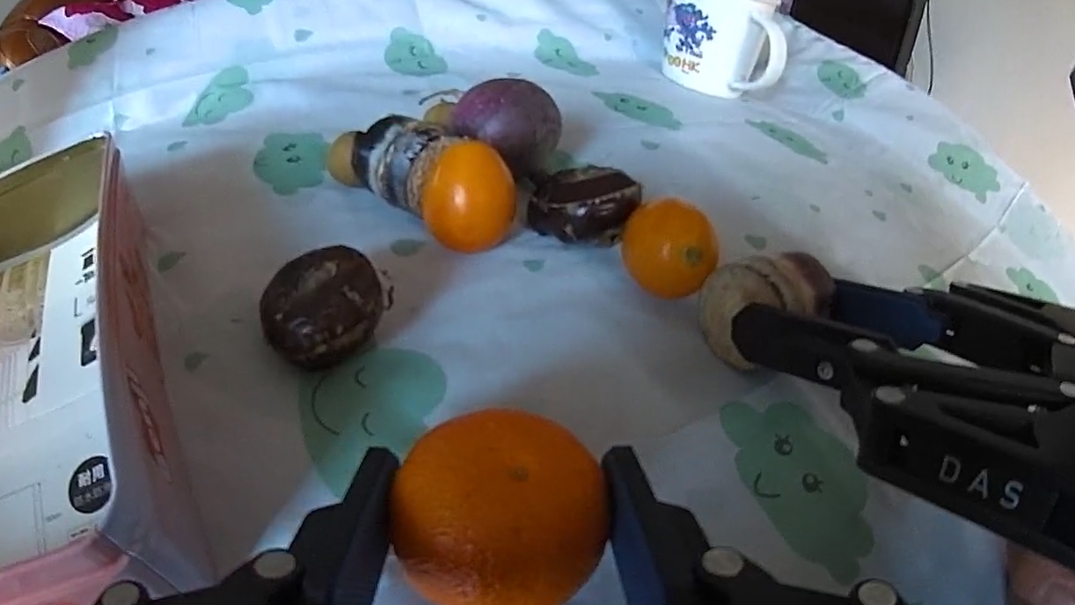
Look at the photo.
Q1. Flicking between left and right images of a stereo camera here, which would appear to jump more: the dark brown fruit @ <326, 300> or the dimpled skin @ <497, 507>?
A1. the dimpled skin

Q2. Switching this landscape shot to portrait by rotating it 90 degrees to the left, is the dark brown fruit @ <326, 300> below or above the dimpled skin @ <497, 507>?
A2. below

Q3. Cutting a strip off one side of this photo to lose the dark brown fruit @ <326, 300> but keep the dimpled skin @ <497, 507>, which side should I cut, right or left?
A3. left

Q4. If someone viewed this photo upside down, would the dark purple round fruit @ <507, 114> look lower than the dimpled skin @ <497, 507> to them?
A4. yes

Q5. If the camera were focused on the dark brown fruit @ <326, 300>, would switching to the dark purple round fruit @ <507, 114> mean focusing nearer?
A5. no

Q6. Taking the top-left corner as the origin, which would have the maximum y pixel coordinate, the dimpled skin @ <497, 507> or the dark brown fruit @ <326, 300>?
A6. the dimpled skin

